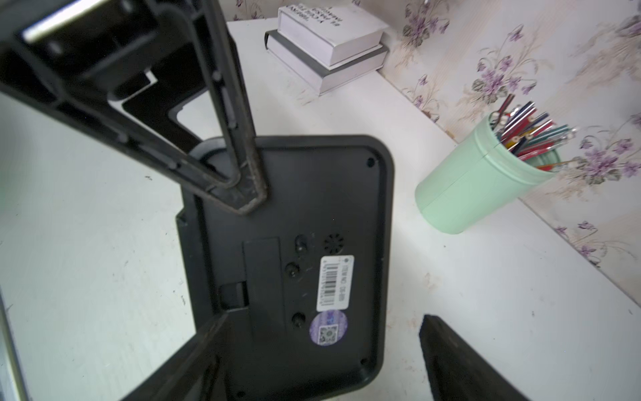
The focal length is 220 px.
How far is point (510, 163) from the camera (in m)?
0.259
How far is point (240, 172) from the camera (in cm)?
9.0
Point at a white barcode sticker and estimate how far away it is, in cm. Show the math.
Location: (337, 266)
Edges: (332, 309), (337, 255)
Span in pixels = √((337 - 332)² + (309 - 255)²) = 54 px
Physical span ≈ 2.9 cm
Depth = focal length × physical span / span in pixels = 220 × 2.9 / 54 = 11.8 cm
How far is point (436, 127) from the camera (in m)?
0.537
